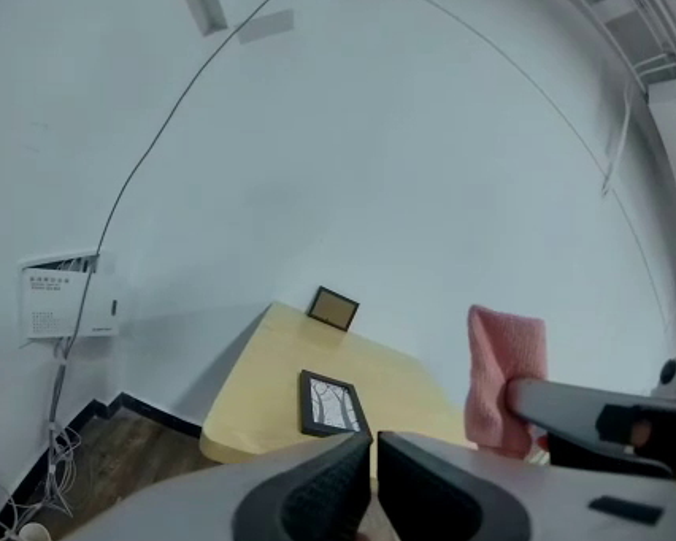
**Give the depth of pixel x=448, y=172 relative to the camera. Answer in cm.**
79.4 cm

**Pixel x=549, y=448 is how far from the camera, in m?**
0.084 m

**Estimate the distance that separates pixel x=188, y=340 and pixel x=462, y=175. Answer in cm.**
114.8 cm

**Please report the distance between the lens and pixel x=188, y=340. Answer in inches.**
30.3 in

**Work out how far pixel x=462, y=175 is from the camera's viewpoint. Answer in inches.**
31.4 in

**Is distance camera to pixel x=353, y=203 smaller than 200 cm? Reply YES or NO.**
YES

